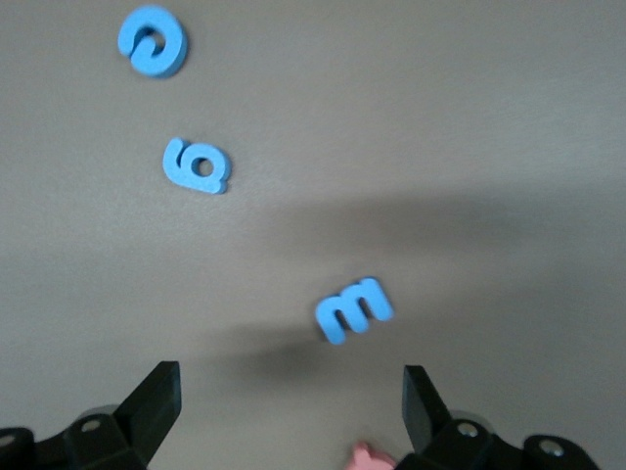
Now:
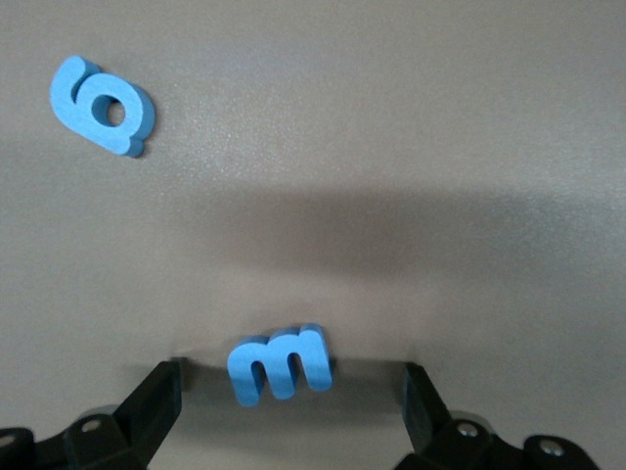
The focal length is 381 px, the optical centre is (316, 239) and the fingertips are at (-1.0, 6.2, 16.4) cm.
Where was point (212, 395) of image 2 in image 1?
[308, 343]
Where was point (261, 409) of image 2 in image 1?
[346, 346]
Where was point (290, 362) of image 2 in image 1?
[359, 304]
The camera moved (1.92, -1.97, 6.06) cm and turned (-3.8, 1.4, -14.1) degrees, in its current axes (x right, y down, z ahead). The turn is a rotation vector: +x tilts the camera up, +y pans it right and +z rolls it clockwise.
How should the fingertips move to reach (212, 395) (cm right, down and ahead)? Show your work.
In image 1: (308, 343)
Lens distortion: small
Without the rotation = (308, 343) rotated by (3.8, -1.4, 14.1) degrees = (277, 311)
Disparity in y = 311 - 395 = -84 px
Pixels from centre = 311 - 239 = 72 px
Depth = (focal length · move down - pixels from centre · move ahead) / disparity = (381 · (-1.97) - 72 · 6.06) / (-84) = (-750.57 - 436.32) / (-84) = -1186.89 / (-84) = 14.1 cm
Right of the camera = (x - centre x) · depth / focal length = (212 - 316) · 14.1 / 381 = -3.8 cm
Down from the camera = (y - centre y) · depth / focal length = (395 - 239) · 14.1 / 381 = 5.8 cm
From the fingertips = (right, down, depth) - fingertips = (-3.8, 5.8, 14.1) - (-1.0, 6.2, 16.4) = (-2.8, -0.4, -2.3) cm
Between the fingers? maybe
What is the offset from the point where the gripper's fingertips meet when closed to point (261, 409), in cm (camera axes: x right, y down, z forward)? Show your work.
In image 1: (346, 346)
Lens distortion: small
Without the rotation = (346, 346) rotated by (3.8, -1.4, 14.1) degrees = (313, 322)
Disparity in y = 322 - 409 = -87 px
Pixels from centre = 322 - 239 = 83 px
Depth = (focal length · move down - pixels from centre · move ahead) / disparity = (381 · (-1.97) - 83 · 6.06) / (-87) = (-750.57 - 502.98) / (-87) = -1253.55 / (-87) = 14.4 cm
Right of the camera = (x - centre x) · depth / focal length = (261 - 316) · 14.4 / 381 = -2.1 cm
Down from the camera = (y - centre y) · depth / focal length = (409 - 239) · 14.4 / 381 = 6.4 cm
From the fingertips = (right, down, depth) - fingertips = (-2.1, 6.4, 14.4) - (-1.0, 6.2, 16.4) = (-1.1, 0.2, -2.0) cm
Between the fingers? yes
